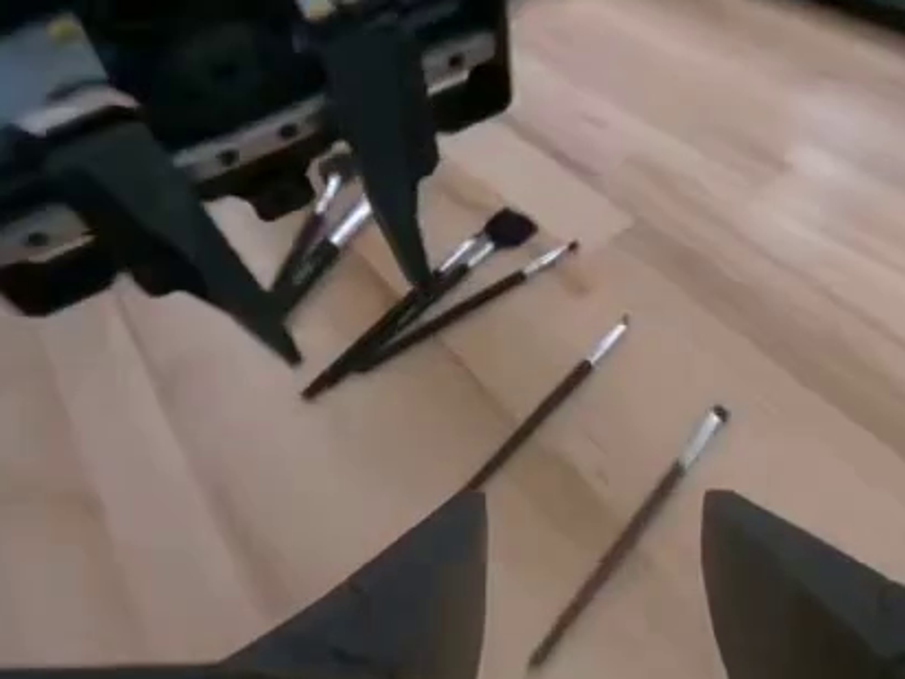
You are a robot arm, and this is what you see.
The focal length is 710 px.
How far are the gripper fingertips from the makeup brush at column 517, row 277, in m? My estimate: 0.299 m.
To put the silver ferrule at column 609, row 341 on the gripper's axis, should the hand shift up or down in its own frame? It's down in the gripper's frame.
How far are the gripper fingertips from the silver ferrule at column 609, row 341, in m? My estimate: 0.256 m.
